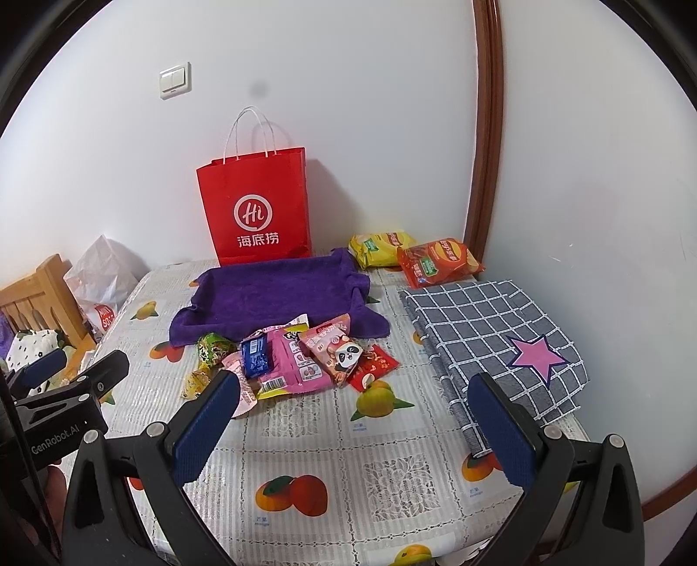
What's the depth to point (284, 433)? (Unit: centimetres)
The distance between the lens and point (284, 433) is 30.0 cm.
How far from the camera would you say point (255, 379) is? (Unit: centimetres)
In camera coordinates, point (255, 379) has a depth of 34.8 cm.
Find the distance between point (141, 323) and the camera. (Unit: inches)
From where the picture was taken, point (141, 323) is about 17.9 in away.
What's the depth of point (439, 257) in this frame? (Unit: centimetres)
Point (439, 257) lies at roughly 56.9 cm from the camera.
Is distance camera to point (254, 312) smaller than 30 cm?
No
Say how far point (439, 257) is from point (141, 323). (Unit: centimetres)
As the crow flies, point (439, 257) to point (141, 323) is 68.4 cm.
